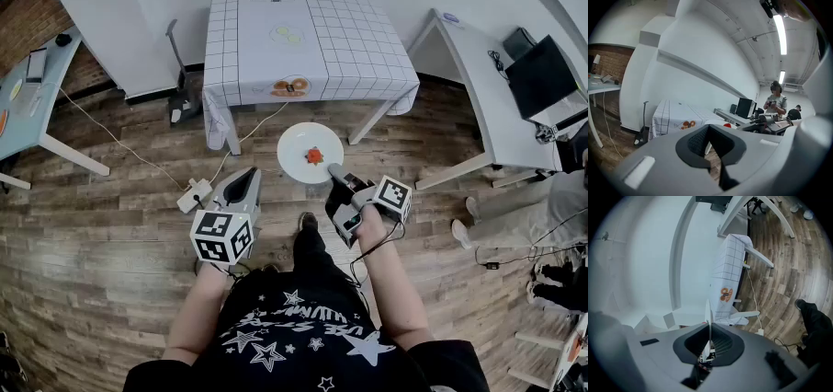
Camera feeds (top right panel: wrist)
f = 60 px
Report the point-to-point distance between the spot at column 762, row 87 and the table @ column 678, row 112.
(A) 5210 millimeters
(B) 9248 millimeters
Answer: A
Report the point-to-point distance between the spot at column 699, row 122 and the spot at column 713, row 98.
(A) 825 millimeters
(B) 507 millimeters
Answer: A
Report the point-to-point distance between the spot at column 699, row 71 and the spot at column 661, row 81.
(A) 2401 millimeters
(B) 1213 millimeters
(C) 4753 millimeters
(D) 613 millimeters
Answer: D
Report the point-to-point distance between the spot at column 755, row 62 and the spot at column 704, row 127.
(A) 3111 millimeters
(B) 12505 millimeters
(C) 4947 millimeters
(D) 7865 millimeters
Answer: A
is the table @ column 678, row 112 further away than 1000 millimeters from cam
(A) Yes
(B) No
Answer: B
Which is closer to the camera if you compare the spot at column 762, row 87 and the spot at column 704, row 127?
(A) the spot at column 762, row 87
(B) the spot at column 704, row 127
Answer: B
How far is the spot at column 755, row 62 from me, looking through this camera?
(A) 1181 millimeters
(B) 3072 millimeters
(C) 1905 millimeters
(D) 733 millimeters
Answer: C
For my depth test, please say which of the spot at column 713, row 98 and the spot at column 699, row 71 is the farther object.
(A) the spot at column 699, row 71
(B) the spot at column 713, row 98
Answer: B
